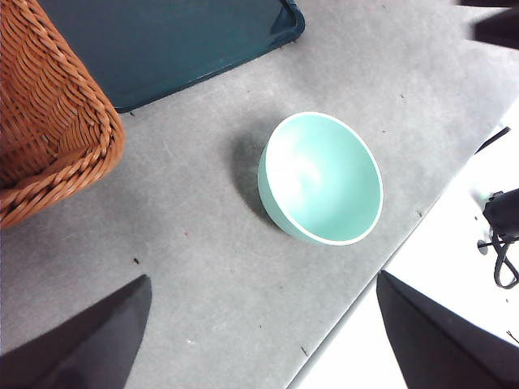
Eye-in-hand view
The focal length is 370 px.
If the basket at pixel (49, 121) slid sideways at a constant speed, which way, left or right, would get it out of the photo later?
Answer:
right
If air were blown at the basket at pixel (49, 121) from the photo's middle outward, which way would the basket at pixel (49, 121) be pushed, left or right?
Answer:
left
